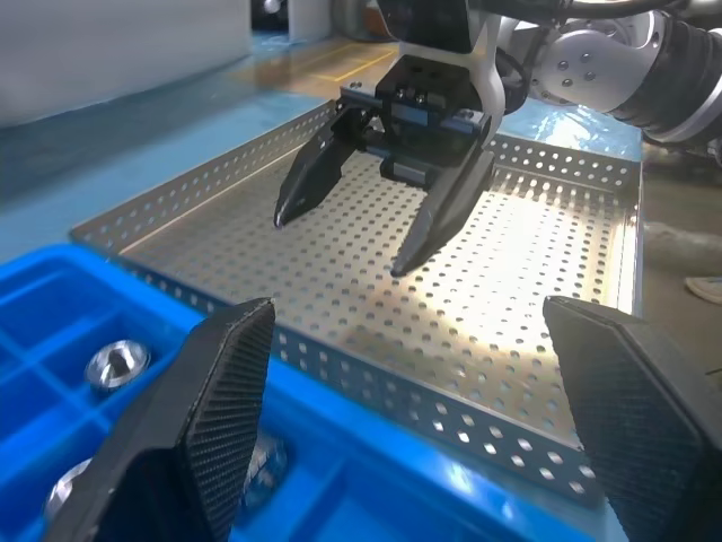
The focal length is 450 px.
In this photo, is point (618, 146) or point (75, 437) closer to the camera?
point (75, 437)

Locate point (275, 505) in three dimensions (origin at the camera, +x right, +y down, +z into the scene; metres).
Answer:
(-0.039, 0.106, 0.205)

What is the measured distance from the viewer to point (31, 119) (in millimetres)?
588

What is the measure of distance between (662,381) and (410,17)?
6.81 inches

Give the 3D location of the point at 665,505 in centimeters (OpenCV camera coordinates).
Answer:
(4.4, 3.3, 6.3)

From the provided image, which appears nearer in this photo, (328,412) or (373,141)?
(328,412)

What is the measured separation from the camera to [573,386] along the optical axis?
8.9 cm

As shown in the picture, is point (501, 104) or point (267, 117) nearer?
point (501, 104)

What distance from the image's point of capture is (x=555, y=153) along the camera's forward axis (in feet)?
1.674

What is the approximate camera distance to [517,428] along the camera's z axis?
0.702 ft

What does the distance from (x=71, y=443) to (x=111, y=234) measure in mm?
215

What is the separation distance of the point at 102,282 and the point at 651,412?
28.0cm

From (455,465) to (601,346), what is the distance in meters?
0.111

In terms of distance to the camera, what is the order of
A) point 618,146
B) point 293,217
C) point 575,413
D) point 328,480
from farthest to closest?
point 618,146 → point 293,217 → point 328,480 → point 575,413

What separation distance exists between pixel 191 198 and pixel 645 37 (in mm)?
385

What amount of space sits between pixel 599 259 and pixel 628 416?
362 millimetres

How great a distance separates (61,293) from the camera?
27.9cm

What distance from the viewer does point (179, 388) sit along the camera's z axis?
6.7 centimetres

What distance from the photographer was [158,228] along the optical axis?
411mm

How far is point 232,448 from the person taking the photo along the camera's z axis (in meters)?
0.075

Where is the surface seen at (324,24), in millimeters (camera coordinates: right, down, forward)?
(-90, -623, 1077)

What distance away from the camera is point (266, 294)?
0.342m

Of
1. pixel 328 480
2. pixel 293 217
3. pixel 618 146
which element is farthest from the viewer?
pixel 618 146
